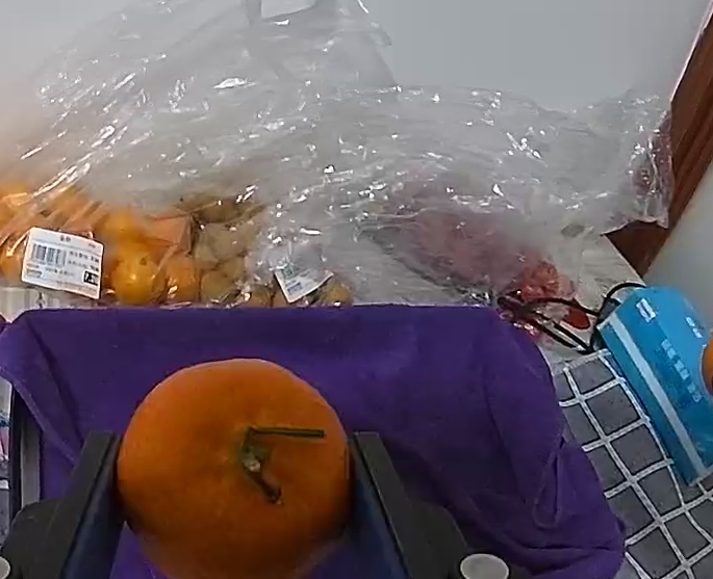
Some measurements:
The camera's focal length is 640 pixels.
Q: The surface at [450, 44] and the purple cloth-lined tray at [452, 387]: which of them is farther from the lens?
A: the surface at [450, 44]
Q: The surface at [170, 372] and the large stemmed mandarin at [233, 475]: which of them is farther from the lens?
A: the surface at [170, 372]
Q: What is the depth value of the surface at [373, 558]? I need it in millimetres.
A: 89 millimetres
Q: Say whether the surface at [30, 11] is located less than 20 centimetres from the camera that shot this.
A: no
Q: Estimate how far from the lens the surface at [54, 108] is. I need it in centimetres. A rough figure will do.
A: 34 centimetres
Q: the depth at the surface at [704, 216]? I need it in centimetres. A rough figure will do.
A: 68 centimetres
